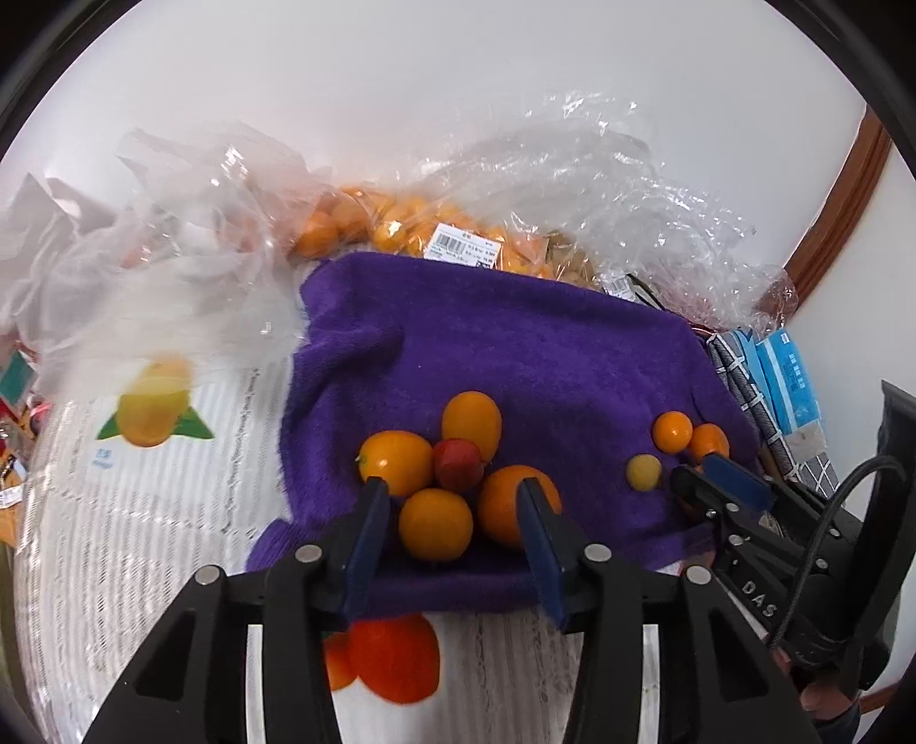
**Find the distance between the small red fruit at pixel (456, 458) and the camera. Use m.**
about 0.151 m

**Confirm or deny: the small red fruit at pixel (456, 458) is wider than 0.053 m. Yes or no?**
no

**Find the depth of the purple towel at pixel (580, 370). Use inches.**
about 10.2 in

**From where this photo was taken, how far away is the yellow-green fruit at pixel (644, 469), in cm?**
about 20.3 cm

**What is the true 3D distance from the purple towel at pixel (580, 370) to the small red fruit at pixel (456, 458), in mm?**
about 152 mm

